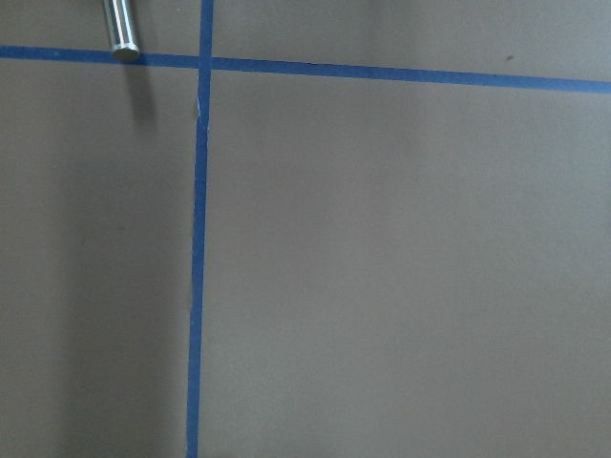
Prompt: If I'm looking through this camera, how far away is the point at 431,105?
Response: Roughly 38.0 centimetres.

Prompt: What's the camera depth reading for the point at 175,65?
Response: Roughly 36.2 centimetres.

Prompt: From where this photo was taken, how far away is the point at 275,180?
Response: Roughly 37.1 centimetres.

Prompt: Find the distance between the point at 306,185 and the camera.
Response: Roughly 37.3 centimetres.

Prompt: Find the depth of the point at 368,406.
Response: Roughly 38.2 centimetres.

